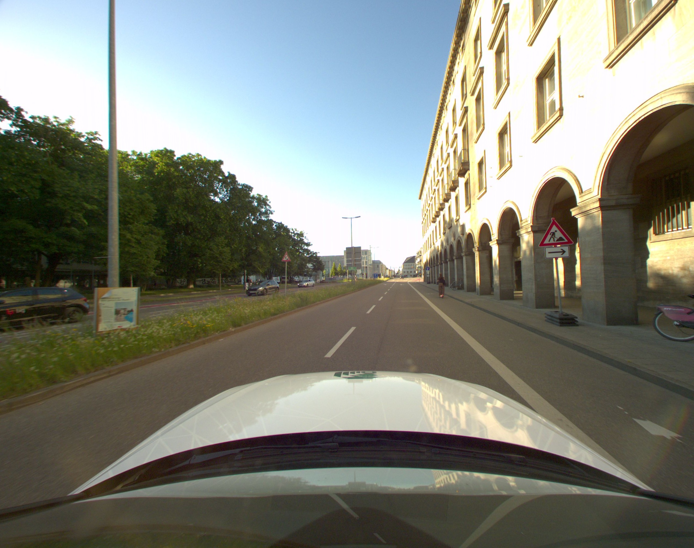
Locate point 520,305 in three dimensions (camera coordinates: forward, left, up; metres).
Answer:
(11.44, -7.43, -1.42)

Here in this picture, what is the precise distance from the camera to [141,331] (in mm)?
5783

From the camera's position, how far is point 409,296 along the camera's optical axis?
19019 millimetres

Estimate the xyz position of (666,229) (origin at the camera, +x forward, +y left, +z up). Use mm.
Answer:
(8826, -10705, 1431)

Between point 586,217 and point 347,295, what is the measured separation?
1502 cm

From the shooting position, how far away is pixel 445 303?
14.2 meters

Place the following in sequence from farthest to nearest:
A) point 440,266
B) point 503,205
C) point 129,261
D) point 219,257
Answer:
point 440,266
point 219,257
point 129,261
point 503,205

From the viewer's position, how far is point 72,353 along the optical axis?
4.12 m

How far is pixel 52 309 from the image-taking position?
375 inches

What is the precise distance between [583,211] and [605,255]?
1426mm

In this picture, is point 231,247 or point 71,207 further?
point 231,247

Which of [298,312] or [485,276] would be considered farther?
[485,276]

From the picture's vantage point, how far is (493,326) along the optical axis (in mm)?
7843

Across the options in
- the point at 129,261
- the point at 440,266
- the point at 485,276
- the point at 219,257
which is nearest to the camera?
the point at 485,276

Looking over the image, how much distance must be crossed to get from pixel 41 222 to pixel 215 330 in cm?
2953

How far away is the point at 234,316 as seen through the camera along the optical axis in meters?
7.78

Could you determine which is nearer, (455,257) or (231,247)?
(455,257)

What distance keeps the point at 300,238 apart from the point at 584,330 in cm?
6602

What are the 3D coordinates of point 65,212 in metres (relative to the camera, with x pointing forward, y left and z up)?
(18.52, 20.42, 4.19)

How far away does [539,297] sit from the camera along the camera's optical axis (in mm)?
10399

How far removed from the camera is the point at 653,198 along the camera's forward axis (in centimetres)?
899

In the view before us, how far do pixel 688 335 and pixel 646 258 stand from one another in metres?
6.16

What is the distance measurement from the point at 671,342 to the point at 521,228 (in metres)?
7.05
